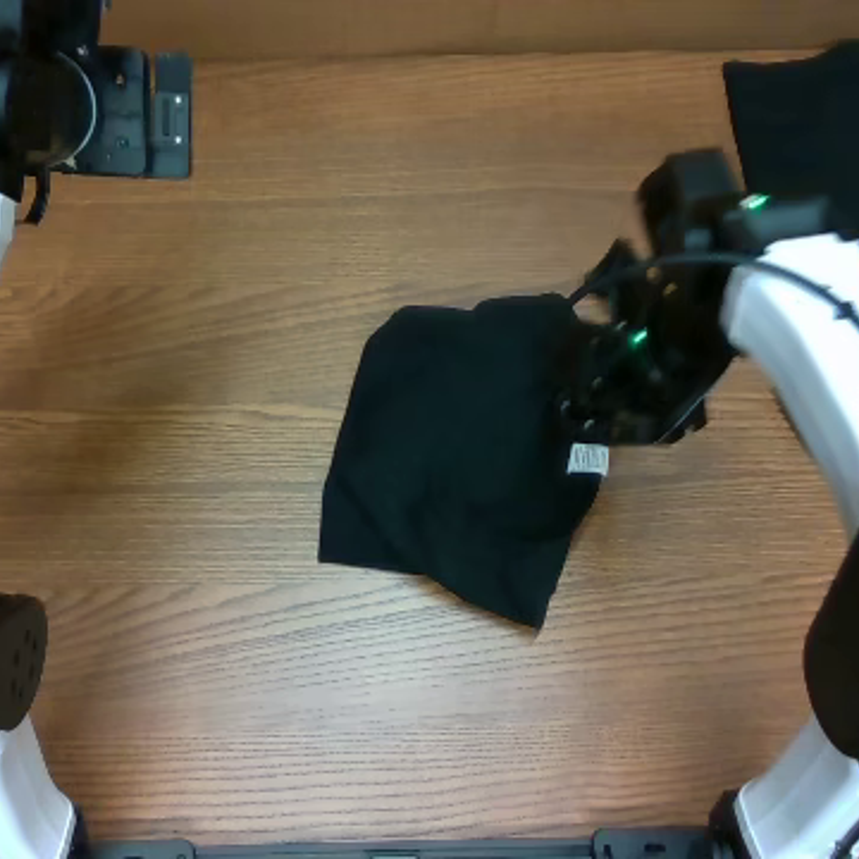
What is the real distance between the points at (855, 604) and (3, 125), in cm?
41.0
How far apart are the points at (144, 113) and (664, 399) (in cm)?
38.7
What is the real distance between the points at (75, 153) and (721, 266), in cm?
35.6
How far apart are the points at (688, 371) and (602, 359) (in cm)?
6.2
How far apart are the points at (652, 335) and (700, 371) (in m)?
0.04
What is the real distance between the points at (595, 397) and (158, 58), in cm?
35.1
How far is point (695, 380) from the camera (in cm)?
71.2
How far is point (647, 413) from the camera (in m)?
0.74
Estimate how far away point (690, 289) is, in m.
0.63
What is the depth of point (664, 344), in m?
0.71
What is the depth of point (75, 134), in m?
0.54
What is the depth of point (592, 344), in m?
0.75
